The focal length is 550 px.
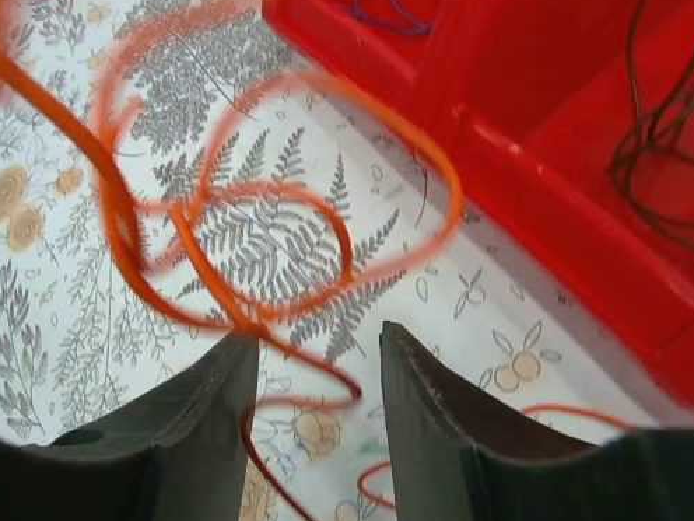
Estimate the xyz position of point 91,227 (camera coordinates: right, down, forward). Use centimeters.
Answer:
(-14.1, -1.8, 29.7)

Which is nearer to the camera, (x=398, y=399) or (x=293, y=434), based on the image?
(x=398, y=399)

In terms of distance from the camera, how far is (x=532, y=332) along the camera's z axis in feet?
0.648

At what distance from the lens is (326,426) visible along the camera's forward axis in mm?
210

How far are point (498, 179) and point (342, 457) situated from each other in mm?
114

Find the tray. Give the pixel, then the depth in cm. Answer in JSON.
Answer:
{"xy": [533, 191], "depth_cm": 17.1}

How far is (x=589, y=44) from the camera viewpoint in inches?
8.08

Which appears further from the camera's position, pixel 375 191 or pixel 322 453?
pixel 375 191

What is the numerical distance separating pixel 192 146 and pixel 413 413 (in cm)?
23.8

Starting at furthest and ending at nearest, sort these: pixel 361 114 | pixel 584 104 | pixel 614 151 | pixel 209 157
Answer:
pixel 209 157 → pixel 361 114 → pixel 584 104 → pixel 614 151

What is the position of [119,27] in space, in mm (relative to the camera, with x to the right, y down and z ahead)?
(-153, -157, 363)

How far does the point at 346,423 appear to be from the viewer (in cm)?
20.8

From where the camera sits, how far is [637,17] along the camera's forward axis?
206mm

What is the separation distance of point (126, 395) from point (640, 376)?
20.9 cm

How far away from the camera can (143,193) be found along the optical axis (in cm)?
29.3

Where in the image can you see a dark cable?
(654, 136)

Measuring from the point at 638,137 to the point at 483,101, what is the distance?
6.1cm

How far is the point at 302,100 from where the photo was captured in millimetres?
278

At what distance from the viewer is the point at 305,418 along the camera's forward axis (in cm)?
21.4
